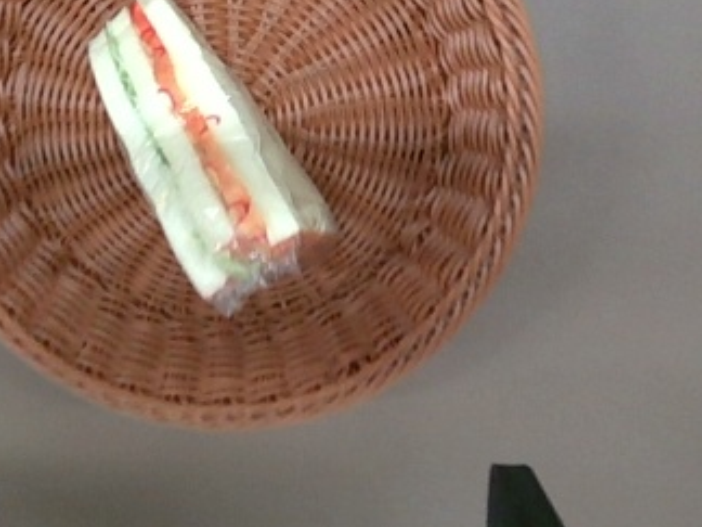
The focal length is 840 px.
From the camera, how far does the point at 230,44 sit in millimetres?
391

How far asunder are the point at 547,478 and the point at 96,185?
303mm

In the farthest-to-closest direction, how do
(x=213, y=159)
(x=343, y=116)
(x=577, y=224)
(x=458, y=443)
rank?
(x=458, y=443) → (x=577, y=224) → (x=343, y=116) → (x=213, y=159)

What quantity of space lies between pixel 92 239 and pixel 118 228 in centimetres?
1.6

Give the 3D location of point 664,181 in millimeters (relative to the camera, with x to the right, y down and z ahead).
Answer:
(163, -44, 445)

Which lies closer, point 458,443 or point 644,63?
point 644,63

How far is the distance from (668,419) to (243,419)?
244 millimetres

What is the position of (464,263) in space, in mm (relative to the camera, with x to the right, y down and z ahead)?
(53, -1, 398)

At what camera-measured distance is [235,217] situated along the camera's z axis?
12.43 inches

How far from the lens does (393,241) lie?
43.3 centimetres

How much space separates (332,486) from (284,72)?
9.54 inches

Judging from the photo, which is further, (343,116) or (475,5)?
(343,116)

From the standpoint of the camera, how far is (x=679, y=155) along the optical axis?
0.441m

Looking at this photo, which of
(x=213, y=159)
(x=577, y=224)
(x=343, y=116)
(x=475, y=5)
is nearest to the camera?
(x=213, y=159)

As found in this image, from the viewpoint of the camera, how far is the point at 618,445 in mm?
495

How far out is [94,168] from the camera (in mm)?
414

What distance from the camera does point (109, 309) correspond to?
43.3cm

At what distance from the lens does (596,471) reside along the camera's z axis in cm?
50.0

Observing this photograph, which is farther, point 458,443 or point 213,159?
point 458,443

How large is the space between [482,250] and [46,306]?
21.5 centimetres

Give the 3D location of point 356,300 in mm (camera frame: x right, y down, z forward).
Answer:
(2, 18, 438)

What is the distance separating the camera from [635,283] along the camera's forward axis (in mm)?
463

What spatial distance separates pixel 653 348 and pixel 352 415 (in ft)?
0.561
